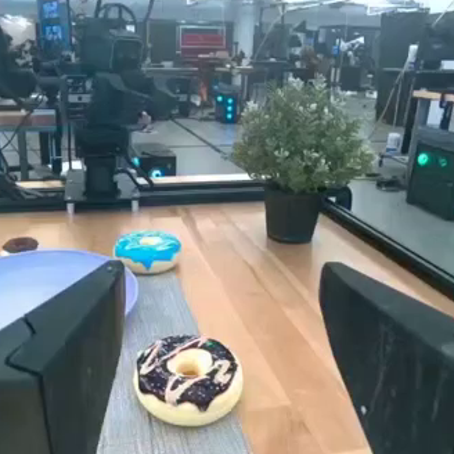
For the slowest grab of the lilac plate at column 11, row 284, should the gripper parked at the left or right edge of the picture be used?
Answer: right
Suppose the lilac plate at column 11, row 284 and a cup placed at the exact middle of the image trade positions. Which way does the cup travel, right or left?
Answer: left
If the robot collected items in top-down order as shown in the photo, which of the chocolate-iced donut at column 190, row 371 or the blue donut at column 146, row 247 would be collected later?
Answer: the chocolate-iced donut
